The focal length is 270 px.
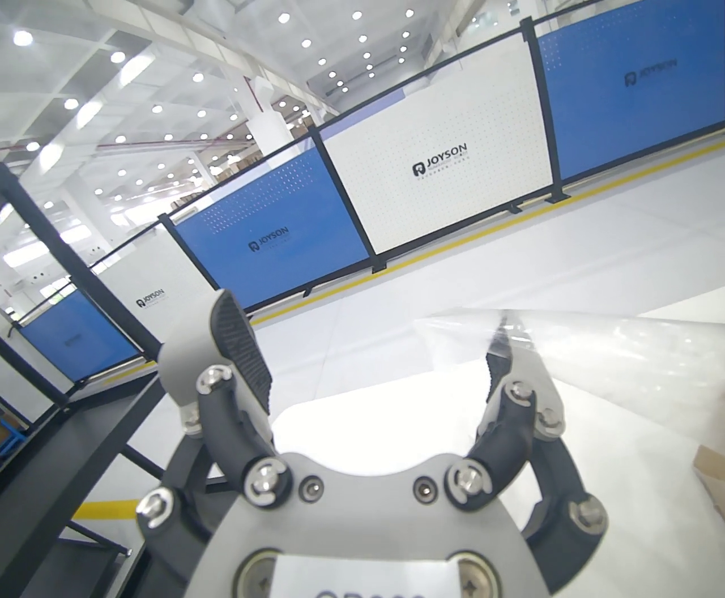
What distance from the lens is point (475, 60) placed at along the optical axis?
1613 millimetres

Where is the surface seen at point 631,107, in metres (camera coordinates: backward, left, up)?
(-1.668, -1.803, 1.326)

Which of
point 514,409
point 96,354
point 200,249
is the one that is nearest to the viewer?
point 514,409

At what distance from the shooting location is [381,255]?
2.313 metres

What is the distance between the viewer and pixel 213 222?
218.9 cm

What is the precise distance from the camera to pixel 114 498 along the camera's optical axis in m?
1.293

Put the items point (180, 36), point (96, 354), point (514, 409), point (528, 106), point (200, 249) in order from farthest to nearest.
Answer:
point (180, 36) → point (96, 354) → point (200, 249) → point (528, 106) → point (514, 409)

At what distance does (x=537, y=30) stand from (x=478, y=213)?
1172mm

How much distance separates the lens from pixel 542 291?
1.288m

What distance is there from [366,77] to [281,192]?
5568 mm

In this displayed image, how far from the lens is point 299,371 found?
157.6 centimetres

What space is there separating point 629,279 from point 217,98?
7.236 m

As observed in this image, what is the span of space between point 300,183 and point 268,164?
0.335m

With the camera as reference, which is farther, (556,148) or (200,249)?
(200,249)

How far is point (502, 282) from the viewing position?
147.7cm

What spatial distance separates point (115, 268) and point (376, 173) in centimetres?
250.0

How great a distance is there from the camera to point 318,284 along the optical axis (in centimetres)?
249.4

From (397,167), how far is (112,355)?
3.463 meters

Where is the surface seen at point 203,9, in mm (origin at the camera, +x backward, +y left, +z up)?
(-3987, 2741, 4741)

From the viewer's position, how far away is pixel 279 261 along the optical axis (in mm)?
2356

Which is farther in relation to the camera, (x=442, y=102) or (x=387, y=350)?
(x=442, y=102)

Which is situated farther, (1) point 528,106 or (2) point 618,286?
(1) point 528,106

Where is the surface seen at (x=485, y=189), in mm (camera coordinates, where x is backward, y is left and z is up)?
(-2031, -877, 827)
